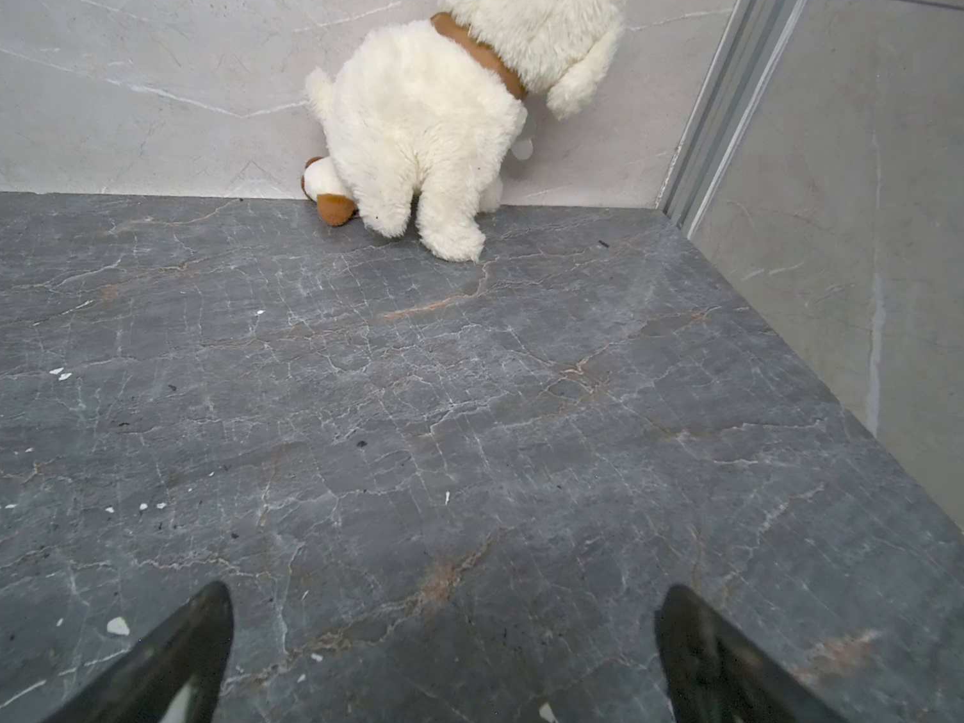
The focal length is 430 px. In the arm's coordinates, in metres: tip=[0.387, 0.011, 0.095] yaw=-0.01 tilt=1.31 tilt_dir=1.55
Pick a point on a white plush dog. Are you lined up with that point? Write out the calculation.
White plush dog: pixel (422, 113)
Going straight down, the gripper lands at: (435, 706)
Offset right in the picture ≈ -0.027 m
Offset up in the picture ≈ 0.281 m
Picture right, in the arm's axes = (cos(yaw), sin(yaw)) = (cos(-0.01), sin(-0.01)) = (1.000, -0.010)
Picture up, in the arm's axes = (-sin(yaw), cos(yaw)) = (0.010, 1.000)
Move = offset right · picture right + offset up · picture up = -0.027 · (1.000, -0.010) + 0.281 · (0.010, 1.000) = (-0.024, 0.281) m
Goal = tip + move = (0.387, 0.011) + (-0.024, 0.281) = (0.363, 0.292) m
Length of the move = √((-0.024)² + 0.281²) = 0.282 m
Lined up (within 0.02 m)? 0.282 ≥ 0.02, so no
